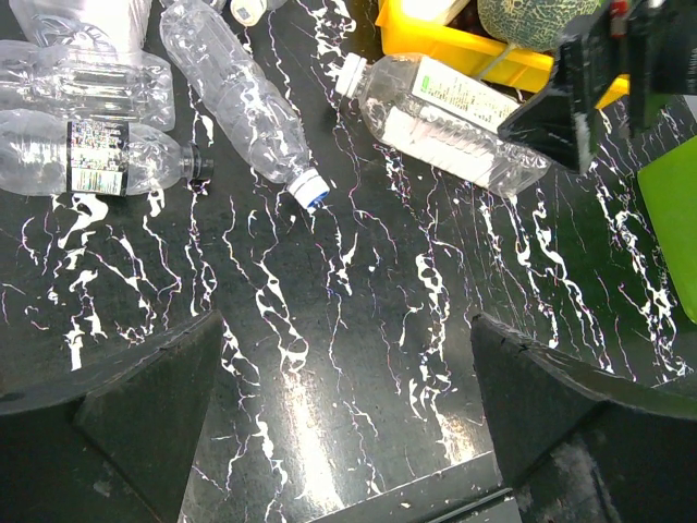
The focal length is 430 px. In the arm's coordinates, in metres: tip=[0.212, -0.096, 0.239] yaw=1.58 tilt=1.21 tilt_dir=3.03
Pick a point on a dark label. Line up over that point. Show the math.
Dark label: at (98, 144)
Spot straight below the gripper: (261, 372)
Error right in the picture: about -0.141 m
Error up in the picture: about 0.153 m
Picture right, in the arm's axes = (cos(yaw), sin(yaw)) = (cos(1.58), sin(1.58)) = (-0.009, 1.000)
Picture up, in the arm's axes = (-sin(yaw), cos(yaw)) = (-1.000, -0.009)
Move = error right * picture right + error up * picture up = -0.141 * (-0.009, 1.000) + 0.153 * (-1.000, -0.009) = (-0.152, -0.142) m
Goal = tip + move = (0.212, -0.096) + (-0.152, -0.142) = (0.060, -0.238) m
Distance to move = sqrt((-0.152)^2 + (-0.142)^2) = 0.208 m
Lined up to begin with (within 0.02 m)? 0.208 >= 0.02, so no
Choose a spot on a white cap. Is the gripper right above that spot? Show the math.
White cap: at (354, 64)
Spot straight below the gripper: (261, 372)
Error right in the picture: about 0.059 m
Error up in the picture: about 0.289 m
Picture right, in the arm's axes = (cos(yaw), sin(yaw)) = (cos(1.58), sin(1.58)) = (-0.009, 1.000)
Picture up, in the arm's axes = (-sin(yaw), cos(yaw)) = (-1.000, -0.009)
Move = error right * picture right + error up * picture up = 0.059 * (-0.009, 1.000) + 0.289 * (-1.000, -0.009) = (-0.290, 0.056) m
Goal = tip + move = (0.212, -0.096) + (-0.290, 0.056) = (-0.078, -0.040) m
Distance to move = sqrt((-0.290)^2 + 0.056^2) = 0.295 m
Lined up (within 0.02 m)? 0.295 >= 0.02, so no
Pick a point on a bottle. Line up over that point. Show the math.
Bottle: at (255, 117)
Spot straight below the gripper: (261, 372)
Error right in the picture: about -0.029 m
Error up in the picture: about 0.209 m
Picture right, in the arm's axes = (cos(yaw), sin(yaw)) = (cos(1.58), sin(1.58)) = (-0.009, 1.000)
Picture up, in the arm's axes = (-sin(yaw), cos(yaw)) = (-1.000, -0.009)
Move = error right * picture right + error up * picture up = -0.029 * (-0.009, 1.000) + 0.209 * (-1.000, -0.009) = (-0.209, -0.031) m
Goal = tip + move = (0.212, -0.096) + (-0.209, -0.031) = (0.003, -0.127) m
Distance to move = sqrt((-0.209)^2 + (-0.031)^2) = 0.211 m
Lined up to begin with (within 0.02 m)? 0.211 >= 0.02, so no
